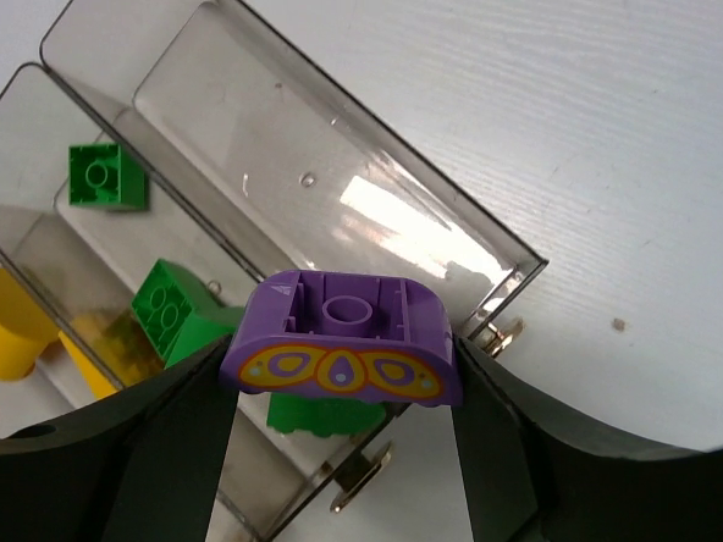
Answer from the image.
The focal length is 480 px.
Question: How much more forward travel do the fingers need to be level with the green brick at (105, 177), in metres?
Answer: 0.120 m along the approach axis.

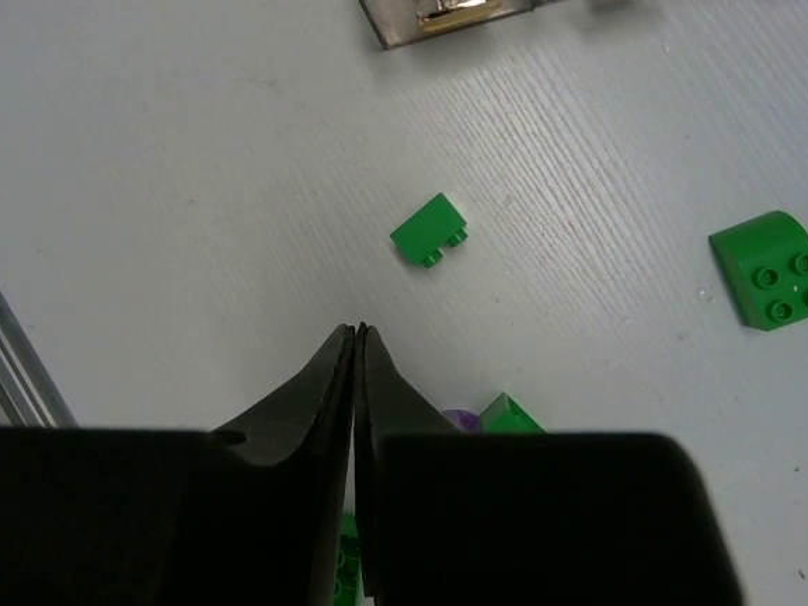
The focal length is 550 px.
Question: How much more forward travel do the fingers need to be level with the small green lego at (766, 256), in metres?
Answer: 0.081 m along the approach axis.

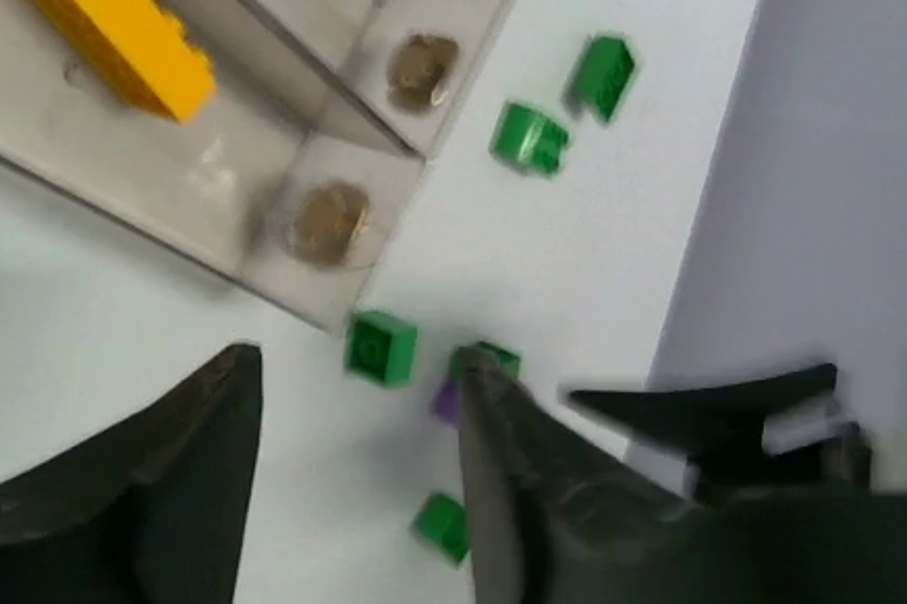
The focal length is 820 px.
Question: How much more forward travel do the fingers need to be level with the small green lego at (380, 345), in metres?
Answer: 0.152 m along the approach axis.

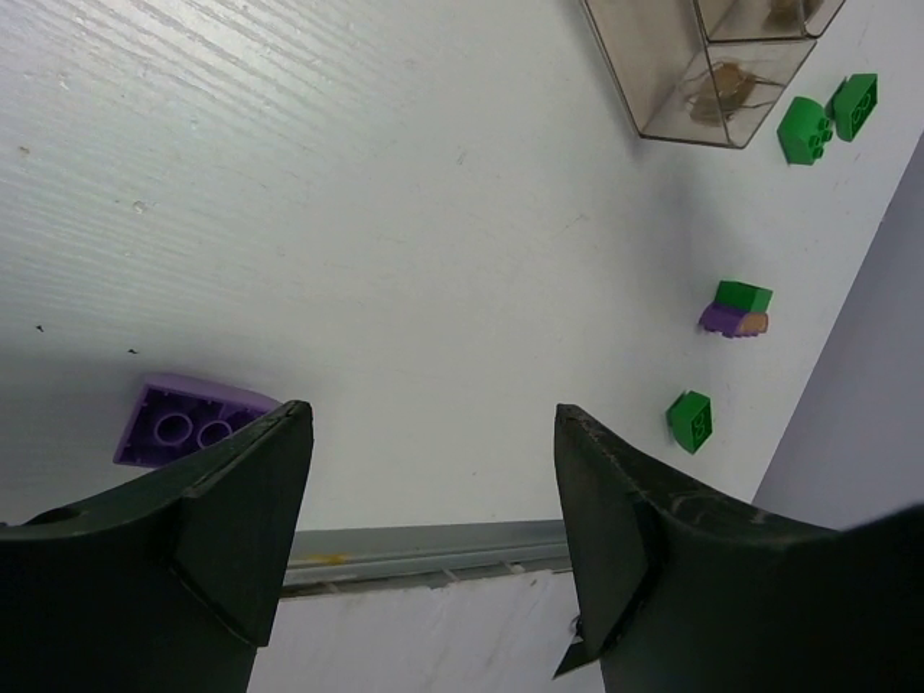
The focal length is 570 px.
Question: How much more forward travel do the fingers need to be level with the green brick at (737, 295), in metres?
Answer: 0.253 m along the approach axis.

